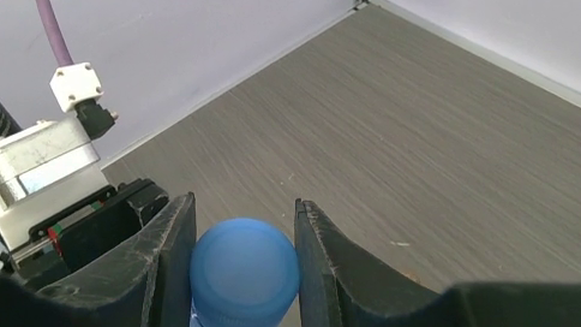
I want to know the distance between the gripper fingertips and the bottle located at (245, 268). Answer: 1.2 inches
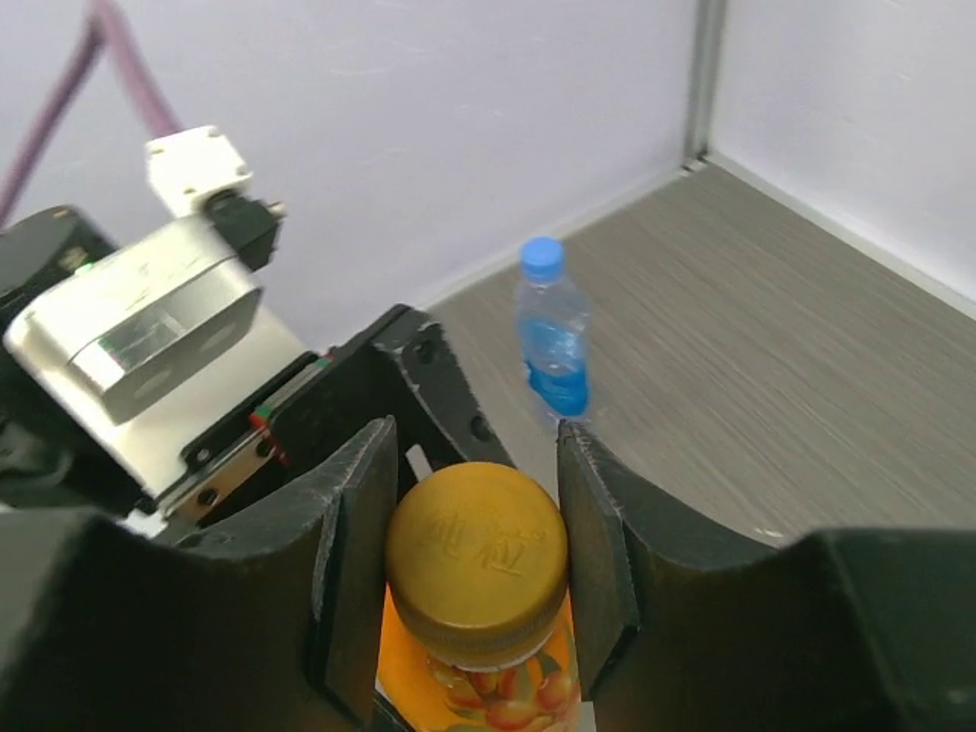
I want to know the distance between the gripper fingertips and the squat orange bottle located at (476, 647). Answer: 2.0 inches
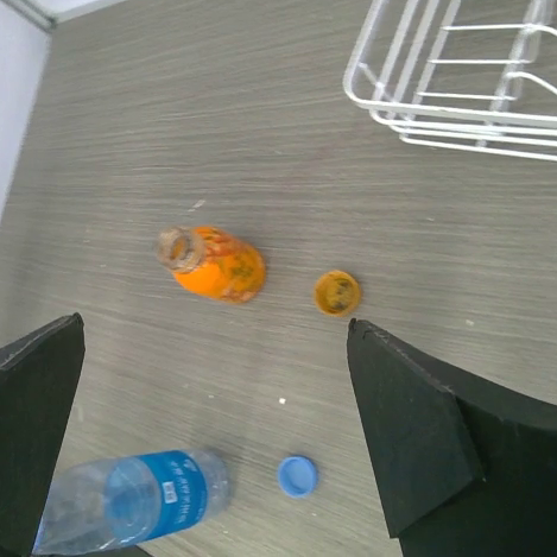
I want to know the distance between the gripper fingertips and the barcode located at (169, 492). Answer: 10.6 inches
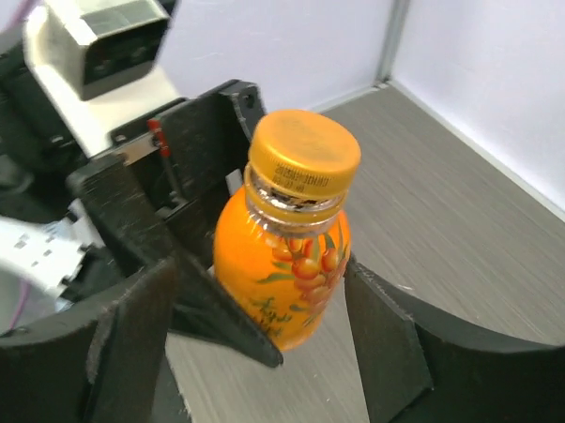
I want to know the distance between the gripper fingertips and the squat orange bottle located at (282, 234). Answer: 0.8 inches
